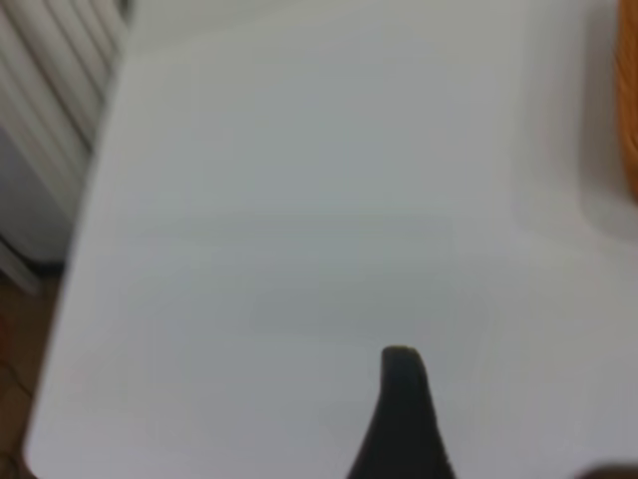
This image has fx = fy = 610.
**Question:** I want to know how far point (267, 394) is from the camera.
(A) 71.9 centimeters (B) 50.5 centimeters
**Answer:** B

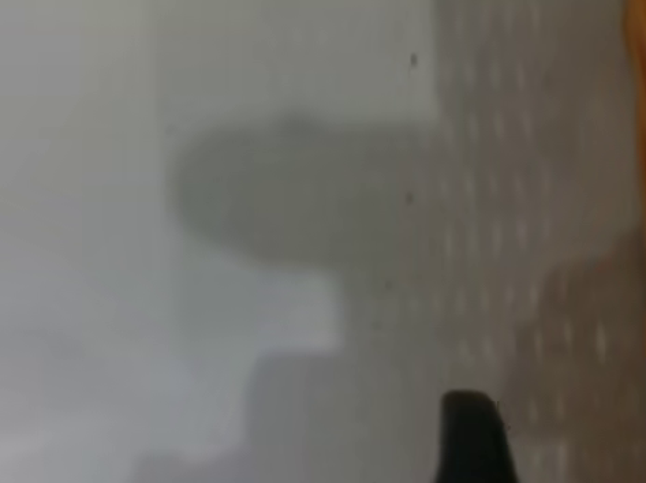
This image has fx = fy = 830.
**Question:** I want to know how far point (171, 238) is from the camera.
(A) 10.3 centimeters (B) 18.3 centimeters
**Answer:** B

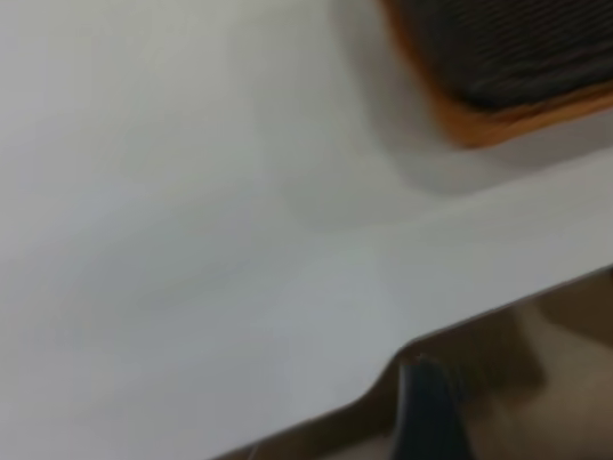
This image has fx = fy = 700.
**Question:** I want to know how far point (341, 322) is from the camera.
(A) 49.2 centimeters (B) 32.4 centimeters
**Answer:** A

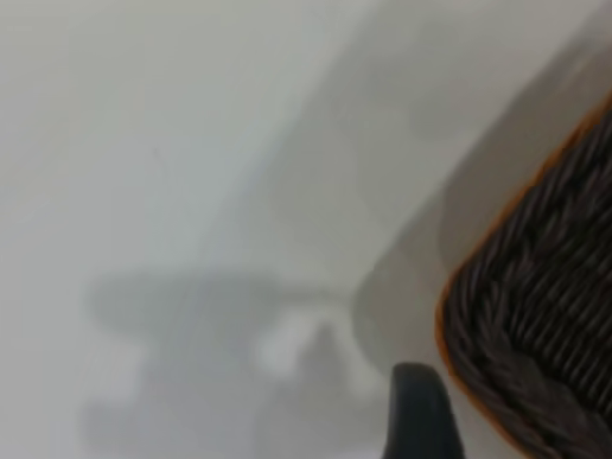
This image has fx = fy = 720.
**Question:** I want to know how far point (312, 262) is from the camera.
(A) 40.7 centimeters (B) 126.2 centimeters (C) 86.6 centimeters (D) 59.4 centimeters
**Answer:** A

